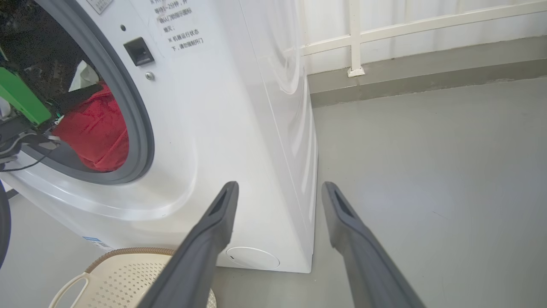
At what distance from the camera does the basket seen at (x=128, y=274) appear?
Approx. 443 millimeters.
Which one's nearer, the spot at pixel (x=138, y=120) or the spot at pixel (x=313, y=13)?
The spot at pixel (x=138, y=120).
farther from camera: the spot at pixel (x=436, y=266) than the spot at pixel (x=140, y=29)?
Yep.
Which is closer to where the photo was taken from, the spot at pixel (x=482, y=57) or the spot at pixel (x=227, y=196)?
The spot at pixel (x=227, y=196).
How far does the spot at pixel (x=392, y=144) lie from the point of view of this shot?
Approx. 643 millimeters.
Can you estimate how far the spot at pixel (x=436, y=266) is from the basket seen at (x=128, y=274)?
Approx. 620 millimeters.
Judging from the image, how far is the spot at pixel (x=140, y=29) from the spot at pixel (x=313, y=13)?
Approx. 805 millimeters.
